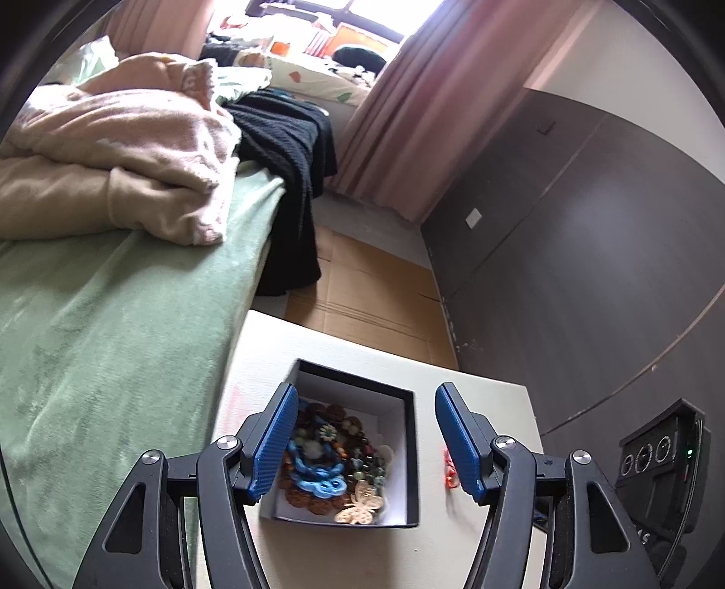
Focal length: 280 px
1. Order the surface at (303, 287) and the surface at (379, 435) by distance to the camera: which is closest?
The surface at (379, 435)
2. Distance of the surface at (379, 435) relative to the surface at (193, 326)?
19.6 centimeters
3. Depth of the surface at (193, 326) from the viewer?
22.3 centimeters
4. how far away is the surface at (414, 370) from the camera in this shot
31.6 centimeters
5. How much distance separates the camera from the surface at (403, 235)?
149.9 centimeters
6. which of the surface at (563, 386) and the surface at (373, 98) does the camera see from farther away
The surface at (373, 98)
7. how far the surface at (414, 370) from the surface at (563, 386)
57.5 centimeters
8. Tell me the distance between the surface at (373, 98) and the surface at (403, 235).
77.0 centimeters
